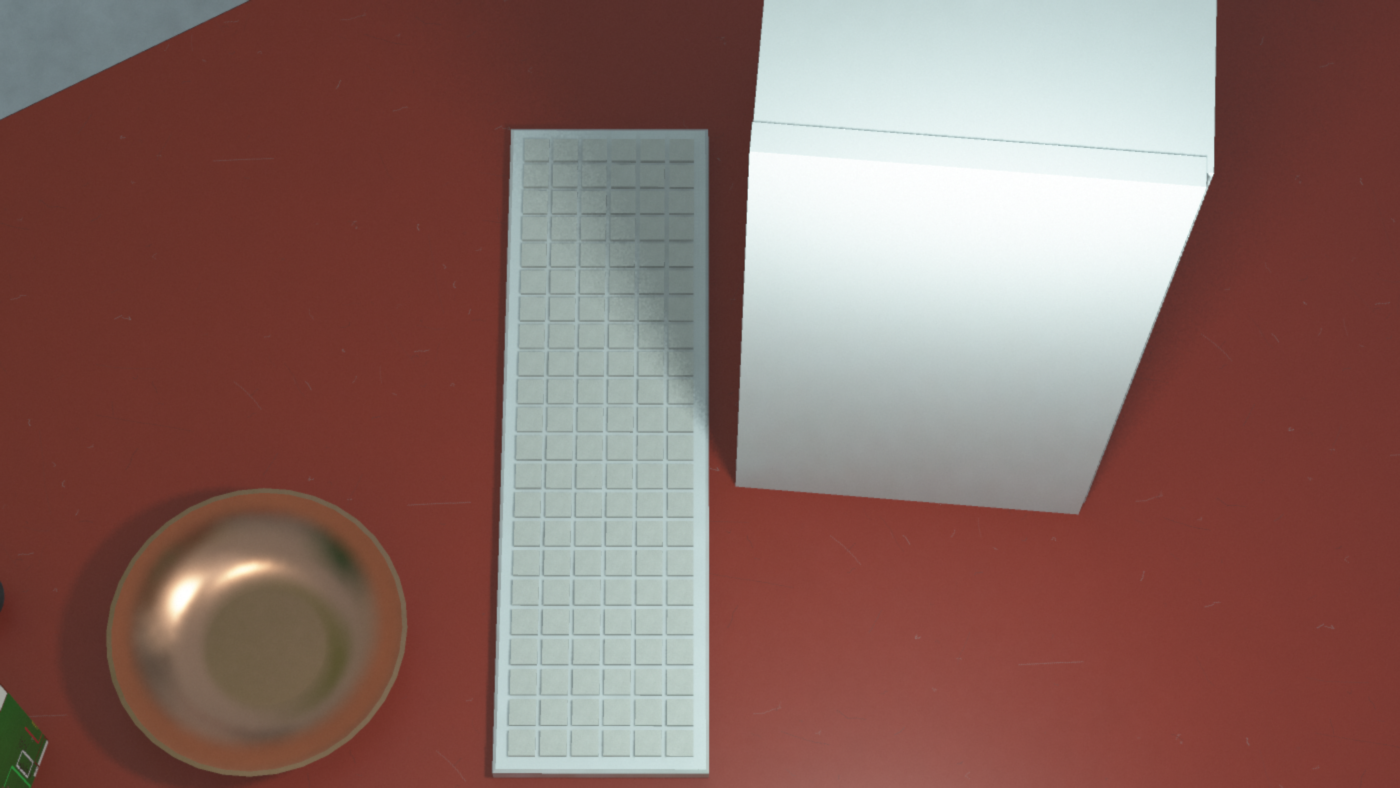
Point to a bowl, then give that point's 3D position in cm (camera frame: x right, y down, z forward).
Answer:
(256, 632), at (-27.3, 14.7, 167.8)

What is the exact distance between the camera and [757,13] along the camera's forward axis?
6.061 feet

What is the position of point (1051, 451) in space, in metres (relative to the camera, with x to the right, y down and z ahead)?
(0.208, 0.034, 1.617)

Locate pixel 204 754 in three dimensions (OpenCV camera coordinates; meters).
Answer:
(-0.295, 0.215, 1.627)

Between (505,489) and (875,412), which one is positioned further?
(505,489)

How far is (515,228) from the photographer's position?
1771mm

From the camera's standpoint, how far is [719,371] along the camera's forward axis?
1.748 m

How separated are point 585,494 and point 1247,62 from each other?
0.541 meters

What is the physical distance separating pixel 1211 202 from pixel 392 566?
23.16 inches

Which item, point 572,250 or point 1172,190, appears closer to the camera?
point 1172,190

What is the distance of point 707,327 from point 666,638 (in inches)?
8.24

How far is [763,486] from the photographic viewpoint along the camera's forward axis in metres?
1.714

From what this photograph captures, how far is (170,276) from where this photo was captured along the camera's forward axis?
69.78 inches

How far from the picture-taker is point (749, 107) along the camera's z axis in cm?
182.0

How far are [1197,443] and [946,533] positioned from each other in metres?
0.172

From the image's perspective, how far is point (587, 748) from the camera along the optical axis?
1.637 metres

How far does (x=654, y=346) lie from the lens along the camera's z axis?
173.6 cm

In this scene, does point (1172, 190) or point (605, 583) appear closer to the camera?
point (1172, 190)
